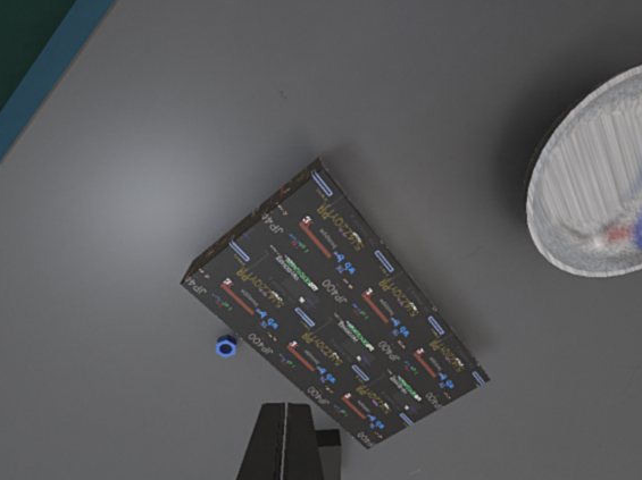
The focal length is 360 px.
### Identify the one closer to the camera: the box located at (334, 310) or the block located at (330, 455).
The box.

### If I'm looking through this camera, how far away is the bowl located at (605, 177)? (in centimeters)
~21.5 cm.

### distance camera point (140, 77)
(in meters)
~0.179 m.

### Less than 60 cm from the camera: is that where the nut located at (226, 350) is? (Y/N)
Y.

